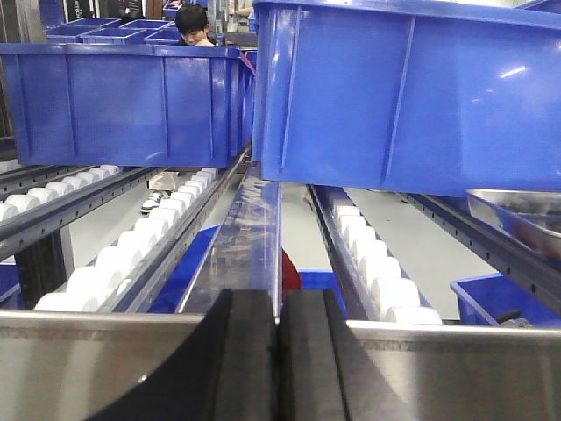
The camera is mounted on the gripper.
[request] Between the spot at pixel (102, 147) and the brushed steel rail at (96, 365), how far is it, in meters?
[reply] The vector from the brushed steel rail at (96, 365) to the spot at pixel (102, 147) has a length of 0.546 meters.
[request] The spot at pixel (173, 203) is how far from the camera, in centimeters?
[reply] The spot at pixel (173, 203) lies at roughly 47.0 centimeters from the camera.
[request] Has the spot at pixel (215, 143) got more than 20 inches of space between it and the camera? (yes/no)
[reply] yes
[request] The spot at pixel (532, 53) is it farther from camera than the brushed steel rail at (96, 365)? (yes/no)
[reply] yes
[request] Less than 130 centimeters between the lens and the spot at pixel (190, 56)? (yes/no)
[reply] yes
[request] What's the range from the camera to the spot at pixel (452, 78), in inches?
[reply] From where the picture was taken, the spot at pixel (452, 78) is about 15.9 inches away.
